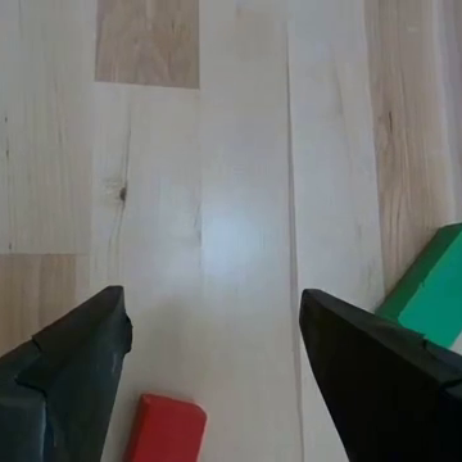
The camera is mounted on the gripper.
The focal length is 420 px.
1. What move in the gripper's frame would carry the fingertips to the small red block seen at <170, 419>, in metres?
0.014 metres left; 0.062 metres down; 0.023 metres forward.
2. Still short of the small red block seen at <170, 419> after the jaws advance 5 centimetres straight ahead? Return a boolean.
False
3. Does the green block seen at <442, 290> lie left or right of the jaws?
Right.
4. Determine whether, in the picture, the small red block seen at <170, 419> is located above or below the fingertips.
Below.
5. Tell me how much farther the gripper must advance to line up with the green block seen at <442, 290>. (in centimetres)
6.5 centimetres.
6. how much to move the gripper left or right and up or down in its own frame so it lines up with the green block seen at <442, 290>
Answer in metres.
0.104 metres right; 0.032 metres down.
